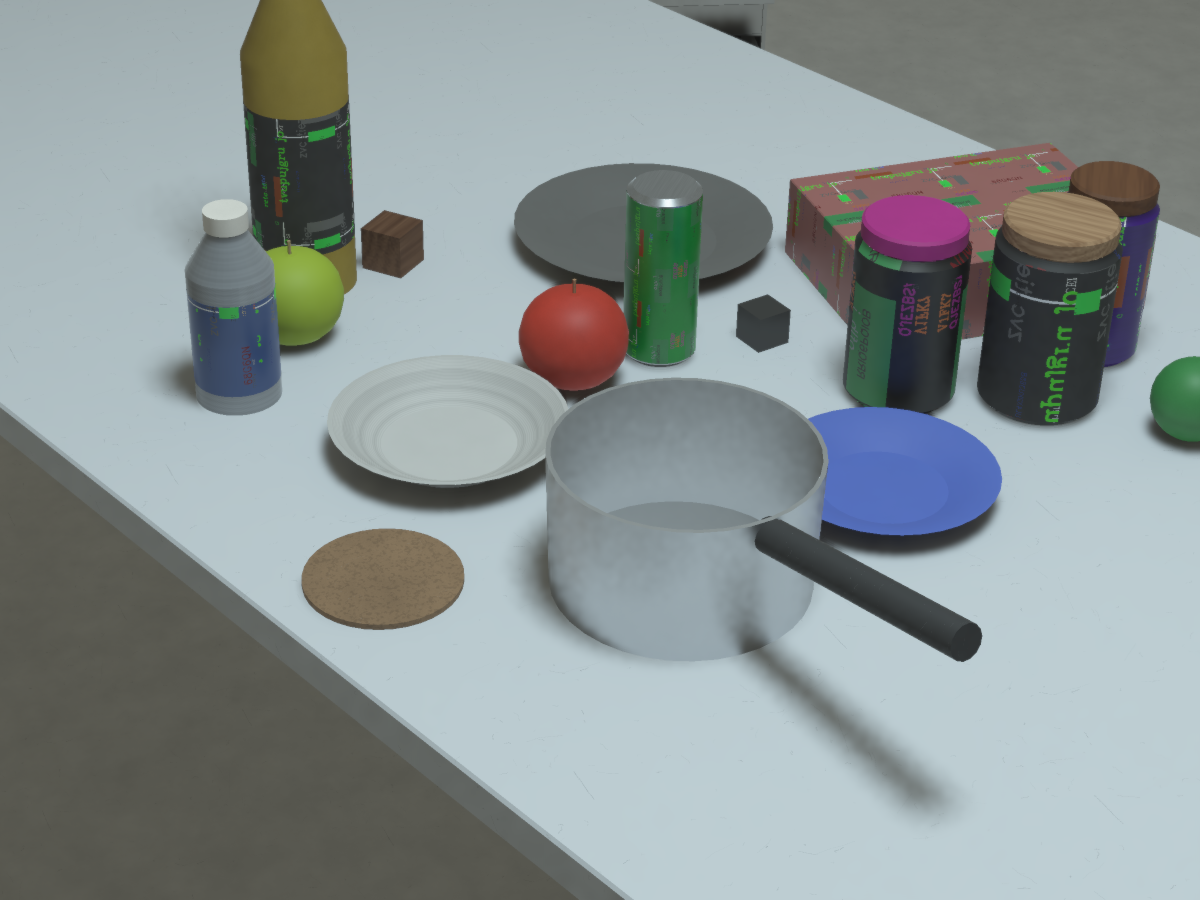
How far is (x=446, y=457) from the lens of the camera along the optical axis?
1530mm

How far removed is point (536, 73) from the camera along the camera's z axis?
206.6 cm

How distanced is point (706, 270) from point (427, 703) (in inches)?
20.88

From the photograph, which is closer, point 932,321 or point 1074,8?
point 932,321

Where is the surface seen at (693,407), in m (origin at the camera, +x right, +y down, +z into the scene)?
(0.059, -0.027, 1.453)

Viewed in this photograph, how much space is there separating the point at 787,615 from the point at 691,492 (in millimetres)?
144

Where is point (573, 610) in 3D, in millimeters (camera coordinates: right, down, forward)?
(-16, 97, 1379)

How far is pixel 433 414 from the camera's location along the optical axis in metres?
1.574

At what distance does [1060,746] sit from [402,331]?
0.610m

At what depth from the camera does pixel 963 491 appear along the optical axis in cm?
149.8

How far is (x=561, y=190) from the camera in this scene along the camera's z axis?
183.7 centimetres

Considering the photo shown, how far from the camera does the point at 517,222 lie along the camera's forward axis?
1780 millimetres

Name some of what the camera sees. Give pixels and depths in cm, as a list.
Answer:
- jar [1050,308]: 152.7 cm
- plate [903,471]: 152.5 cm

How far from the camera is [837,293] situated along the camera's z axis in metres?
1.701

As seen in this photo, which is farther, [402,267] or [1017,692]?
[402,267]

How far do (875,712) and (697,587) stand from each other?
125 millimetres

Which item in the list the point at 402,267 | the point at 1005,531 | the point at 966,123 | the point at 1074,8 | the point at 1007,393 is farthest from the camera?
the point at 1074,8

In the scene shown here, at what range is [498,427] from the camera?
1.562m
